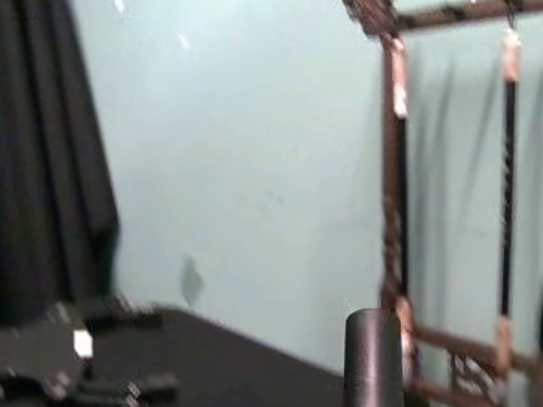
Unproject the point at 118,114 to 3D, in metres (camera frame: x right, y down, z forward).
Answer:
(-0.236, -0.138, 0.974)

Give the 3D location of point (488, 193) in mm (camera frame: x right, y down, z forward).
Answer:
(172, -8, 451)

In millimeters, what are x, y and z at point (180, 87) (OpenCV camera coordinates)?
(-118, -152, 814)

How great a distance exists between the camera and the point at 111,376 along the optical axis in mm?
660

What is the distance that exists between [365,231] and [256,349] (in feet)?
0.760

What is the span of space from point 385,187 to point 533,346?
0.167m

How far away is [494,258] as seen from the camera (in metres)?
0.451

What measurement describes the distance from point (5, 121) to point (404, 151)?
76.3 cm

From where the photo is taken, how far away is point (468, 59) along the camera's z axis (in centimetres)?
45.2

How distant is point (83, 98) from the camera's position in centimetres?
102.1

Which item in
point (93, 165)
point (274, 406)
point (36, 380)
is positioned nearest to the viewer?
point (36, 380)

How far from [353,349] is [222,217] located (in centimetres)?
61.5

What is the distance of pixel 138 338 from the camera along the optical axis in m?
0.772

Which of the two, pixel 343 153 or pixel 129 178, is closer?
pixel 343 153

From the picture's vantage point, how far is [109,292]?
3.610 ft

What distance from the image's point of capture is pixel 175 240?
2.897 feet

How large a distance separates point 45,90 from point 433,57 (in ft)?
2.330

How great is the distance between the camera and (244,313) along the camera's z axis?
2.488 ft

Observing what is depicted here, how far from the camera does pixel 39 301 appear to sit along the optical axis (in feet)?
3.338

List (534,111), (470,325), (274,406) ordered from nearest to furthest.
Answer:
1. (534,111)
2. (470,325)
3. (274,406)

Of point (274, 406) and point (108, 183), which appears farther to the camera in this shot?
point (108, 183)

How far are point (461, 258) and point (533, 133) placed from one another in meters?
0.120

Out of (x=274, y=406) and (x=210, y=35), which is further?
(x=210, y=35)
